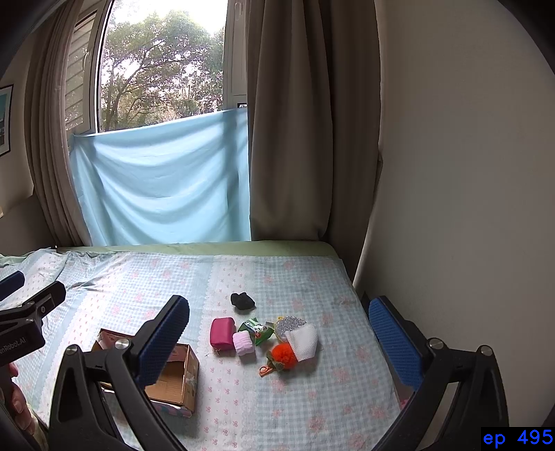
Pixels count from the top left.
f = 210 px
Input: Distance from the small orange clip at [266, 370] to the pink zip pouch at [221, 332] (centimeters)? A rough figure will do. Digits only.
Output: 17
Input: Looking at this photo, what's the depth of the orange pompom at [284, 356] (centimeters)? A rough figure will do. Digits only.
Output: 48
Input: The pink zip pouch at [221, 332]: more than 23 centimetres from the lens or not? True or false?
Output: True
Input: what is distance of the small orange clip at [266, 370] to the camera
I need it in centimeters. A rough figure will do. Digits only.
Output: 49
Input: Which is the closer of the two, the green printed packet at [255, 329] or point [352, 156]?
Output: green printed packet at [255, 329]
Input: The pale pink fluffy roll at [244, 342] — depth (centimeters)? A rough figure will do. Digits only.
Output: 53
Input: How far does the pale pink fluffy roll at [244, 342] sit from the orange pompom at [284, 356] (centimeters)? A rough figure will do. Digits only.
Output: 12
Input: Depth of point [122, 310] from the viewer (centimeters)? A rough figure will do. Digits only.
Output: 61
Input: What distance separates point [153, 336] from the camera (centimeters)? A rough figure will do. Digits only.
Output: 7
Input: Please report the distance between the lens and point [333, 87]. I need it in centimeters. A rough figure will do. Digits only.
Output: 69
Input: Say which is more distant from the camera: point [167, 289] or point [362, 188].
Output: point [362, 188]
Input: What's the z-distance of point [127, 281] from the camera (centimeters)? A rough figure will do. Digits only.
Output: 74
